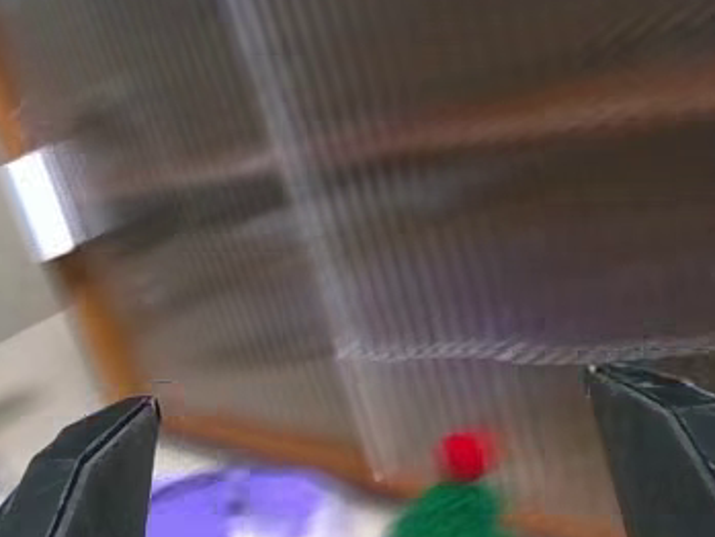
- Work out how far the spot at pixel (711,265) is from the camera's viewpoint.
(A) 41.3 centimetres
(B) 129.1 centimetres
(C) 23.4 centimetres
(D) 73.1 centimetres
- C
- Length of the straight line joining the spot at pixel (54,259) and the spot at pixel (711,265)?
(A) 35.8 centimetres
(B) 19.5 centimetres
(C) 65.9 centimetres
- A
- Which sits in front relative to the camera, the spot at pixel (519,318) or the spot at pixel (54,259)?
(A) the spot at pixel (519,318)
(B) the spot at pixel (54,259)
- A
